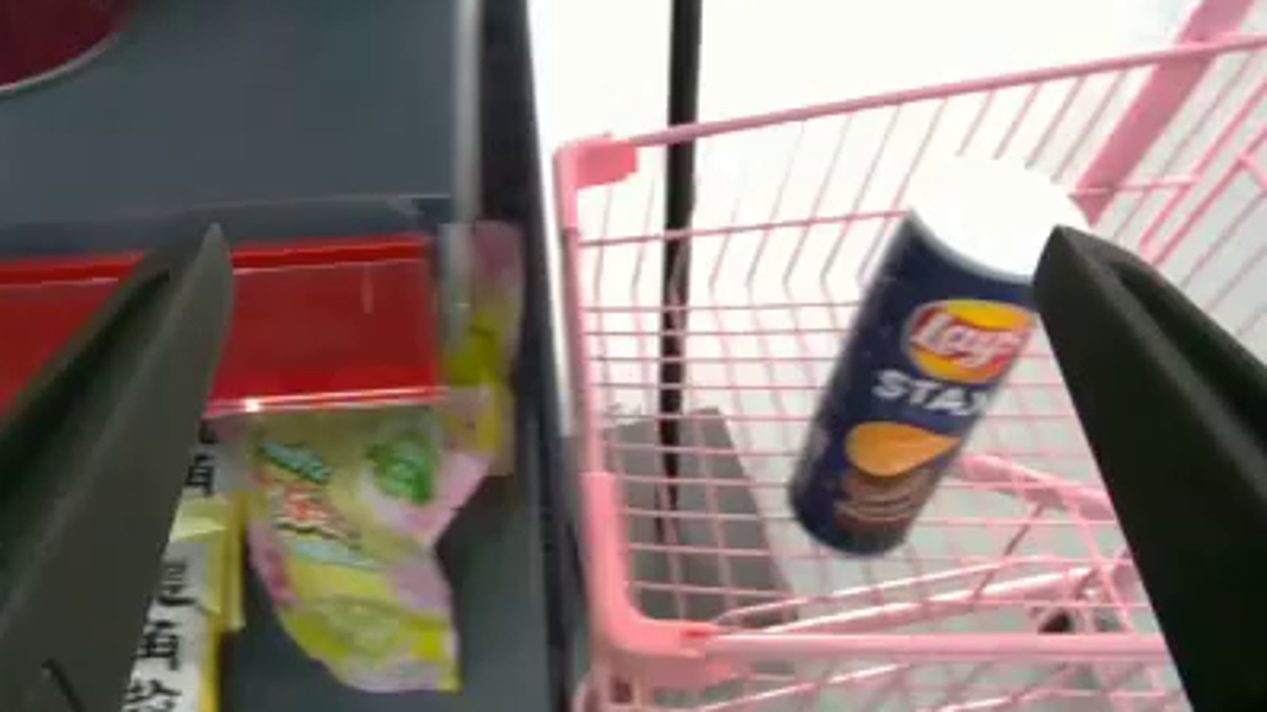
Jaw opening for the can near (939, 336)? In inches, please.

2.3 in.

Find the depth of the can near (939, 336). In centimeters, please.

39.8 cm.

